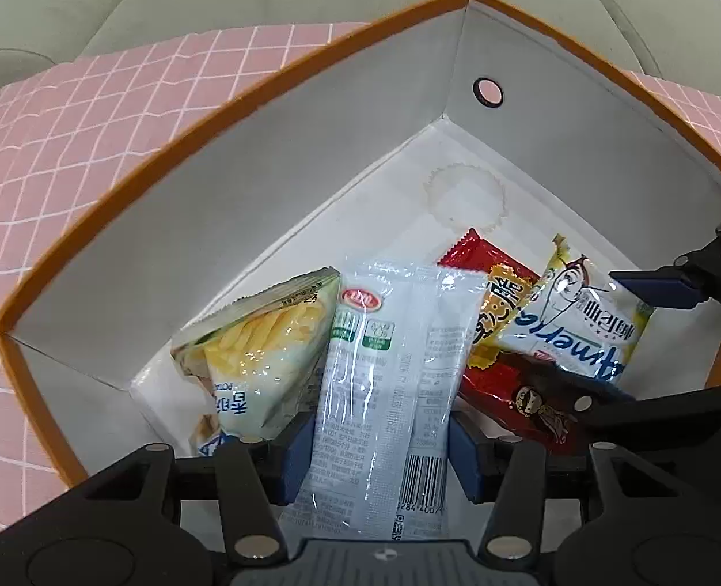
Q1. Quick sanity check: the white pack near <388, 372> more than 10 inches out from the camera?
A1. No.

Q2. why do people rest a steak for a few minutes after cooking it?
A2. resting lets the juices settle so less runs out when you cut it.

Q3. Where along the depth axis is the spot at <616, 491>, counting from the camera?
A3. 2.6 inches.

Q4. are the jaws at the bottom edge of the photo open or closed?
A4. they're open, with a gap between the two blue pads where the long white packet is.

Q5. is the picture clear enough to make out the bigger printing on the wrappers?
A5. yes, it's clear enough to make out the bigger printing, though the tiny text is hard to read.

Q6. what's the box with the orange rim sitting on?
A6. it's sitting on a pink cloth with a white grid pattern.

